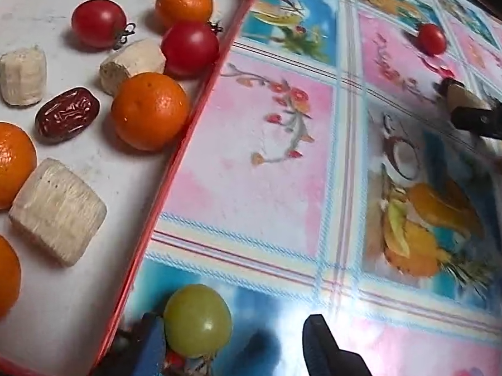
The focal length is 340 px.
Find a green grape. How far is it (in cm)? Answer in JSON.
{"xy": [197, 314], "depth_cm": 11.7}
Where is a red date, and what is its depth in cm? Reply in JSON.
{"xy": [70, 113], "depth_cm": 13.6}
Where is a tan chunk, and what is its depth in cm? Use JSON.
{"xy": [57, 209], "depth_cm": 10.5}
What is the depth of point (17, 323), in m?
0.11
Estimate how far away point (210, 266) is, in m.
0.15
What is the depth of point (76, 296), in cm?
12.4
